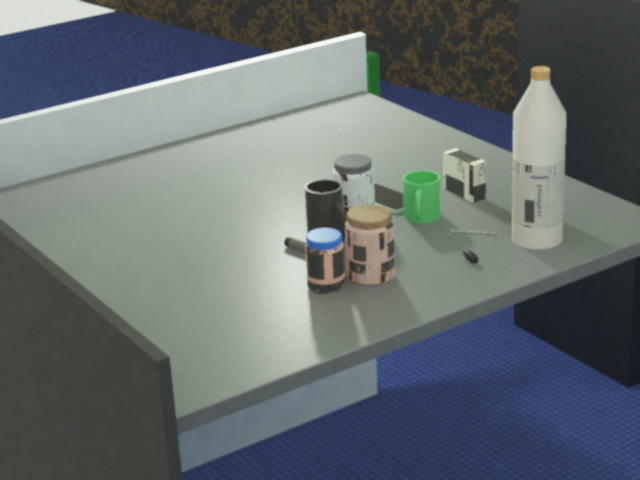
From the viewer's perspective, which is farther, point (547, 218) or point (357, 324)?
point (547, 218)

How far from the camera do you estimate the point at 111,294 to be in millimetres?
2330

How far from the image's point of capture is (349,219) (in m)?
2.28

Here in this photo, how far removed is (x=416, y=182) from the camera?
2567mm

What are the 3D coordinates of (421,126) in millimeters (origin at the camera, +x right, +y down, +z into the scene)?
(218, -243, 2986)

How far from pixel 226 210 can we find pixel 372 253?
439 millimetres

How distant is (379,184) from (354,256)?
0.44m

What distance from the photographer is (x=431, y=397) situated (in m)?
3.54

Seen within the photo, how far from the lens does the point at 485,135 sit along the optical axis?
520.1cm

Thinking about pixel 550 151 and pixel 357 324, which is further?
pixel 550 151

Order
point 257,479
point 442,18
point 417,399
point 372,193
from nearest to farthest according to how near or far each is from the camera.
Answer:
1. point 372,193
2. point 257,479
3. point 417,399
4. point 442,18

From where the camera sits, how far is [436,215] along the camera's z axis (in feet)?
8.33

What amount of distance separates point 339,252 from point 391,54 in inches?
140.75

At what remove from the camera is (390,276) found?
2317mm

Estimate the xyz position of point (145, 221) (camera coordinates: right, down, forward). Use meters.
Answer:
(-0.325, -0.034, 2.597)

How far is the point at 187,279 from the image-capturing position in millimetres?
2368

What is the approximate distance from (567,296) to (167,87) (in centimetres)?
128.8
